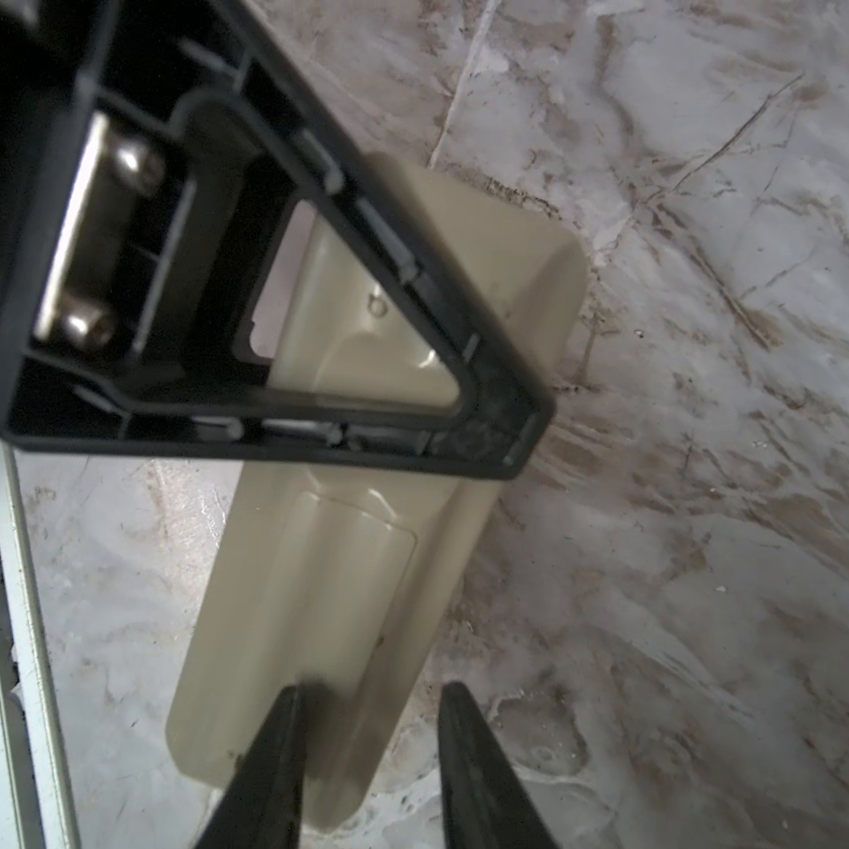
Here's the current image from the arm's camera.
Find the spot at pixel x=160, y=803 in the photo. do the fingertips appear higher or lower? Higher.
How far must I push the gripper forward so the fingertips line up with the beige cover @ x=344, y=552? 0.8 centimeters.
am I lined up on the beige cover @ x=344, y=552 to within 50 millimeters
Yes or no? Yes.
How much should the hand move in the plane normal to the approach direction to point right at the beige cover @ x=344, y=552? 0.4 centimeters left / 2.9 centimeters up.
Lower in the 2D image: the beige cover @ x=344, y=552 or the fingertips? The fingertips.
